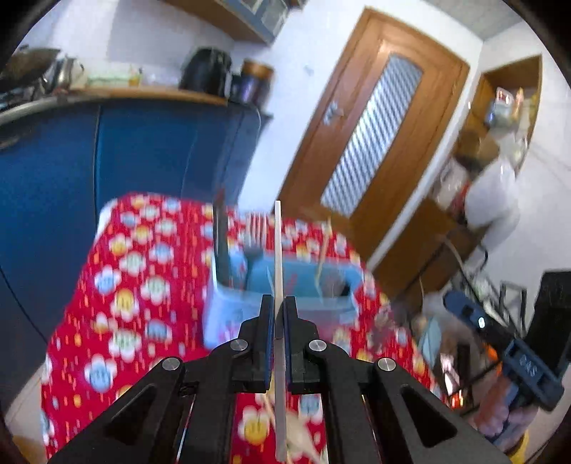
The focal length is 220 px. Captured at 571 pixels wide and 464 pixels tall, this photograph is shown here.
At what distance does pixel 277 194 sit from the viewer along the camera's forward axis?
164.9 centimetres

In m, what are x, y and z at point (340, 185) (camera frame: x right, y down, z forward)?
(0.425, -0.421, 1.486)

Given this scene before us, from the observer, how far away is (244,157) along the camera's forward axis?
1417 mm

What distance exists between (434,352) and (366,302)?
27.2cm

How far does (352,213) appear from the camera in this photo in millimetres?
1556

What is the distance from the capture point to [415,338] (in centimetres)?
47.6

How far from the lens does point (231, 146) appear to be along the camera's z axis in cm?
115.1

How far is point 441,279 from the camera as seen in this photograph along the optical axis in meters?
0.736

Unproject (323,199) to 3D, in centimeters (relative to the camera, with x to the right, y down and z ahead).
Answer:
(31.6, -32.7, 157.2)

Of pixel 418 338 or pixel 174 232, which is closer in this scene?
pixel 174 232

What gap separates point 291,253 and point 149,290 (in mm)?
283

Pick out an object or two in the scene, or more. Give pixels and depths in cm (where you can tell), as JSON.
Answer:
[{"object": "wooden door", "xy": [371, 143], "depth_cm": 128.6}, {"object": "fork", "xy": [255, 236], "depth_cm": 23.1}, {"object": "knife", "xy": [221, 232], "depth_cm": 19.7}, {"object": "pale chopstick", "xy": [277, 243]}, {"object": "wooden chopstick", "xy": [324, 246]}, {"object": "light blue utensil holder", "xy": [303, 286], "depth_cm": 28.3}]

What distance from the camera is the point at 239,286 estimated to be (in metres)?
0.250

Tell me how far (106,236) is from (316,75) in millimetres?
1524

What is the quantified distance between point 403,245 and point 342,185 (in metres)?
0.591

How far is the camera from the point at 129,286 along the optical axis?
0.241 meters

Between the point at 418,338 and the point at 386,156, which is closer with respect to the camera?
the point at 418,338

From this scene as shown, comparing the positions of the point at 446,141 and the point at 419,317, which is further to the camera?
the point at 446,141
